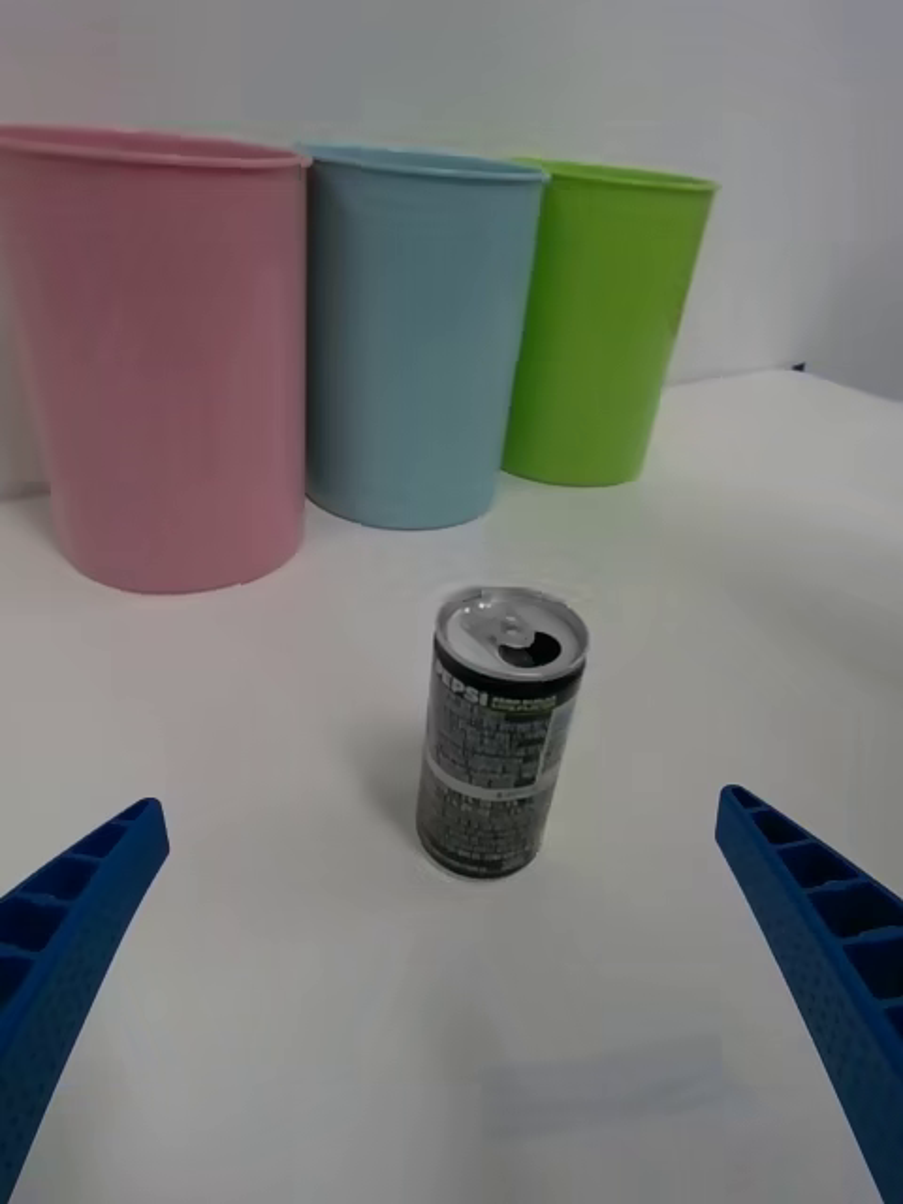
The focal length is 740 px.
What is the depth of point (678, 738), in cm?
36.5
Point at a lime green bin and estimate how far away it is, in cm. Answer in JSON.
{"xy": [612, 273], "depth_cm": 51.8}
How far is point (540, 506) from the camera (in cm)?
57.5
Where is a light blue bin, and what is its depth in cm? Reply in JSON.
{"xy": [418, 294], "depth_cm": 43.3}
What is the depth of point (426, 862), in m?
0.292
